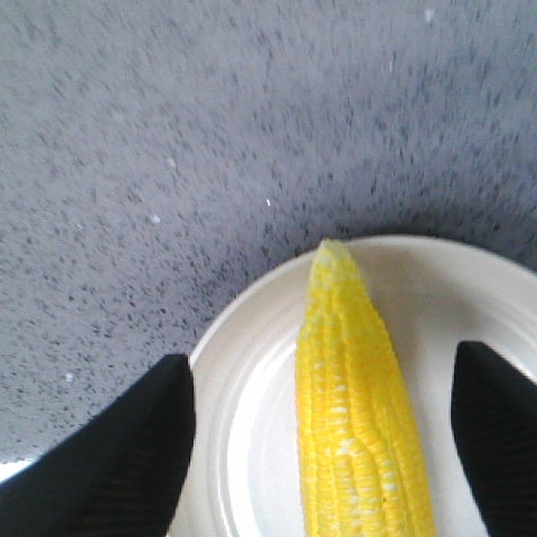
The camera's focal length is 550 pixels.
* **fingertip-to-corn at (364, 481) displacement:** Right 16mm; down 74mm; forward 46mm
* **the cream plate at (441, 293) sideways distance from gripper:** Right 52mm
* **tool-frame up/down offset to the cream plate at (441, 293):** Down 32mm
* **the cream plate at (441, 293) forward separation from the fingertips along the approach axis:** 105mm
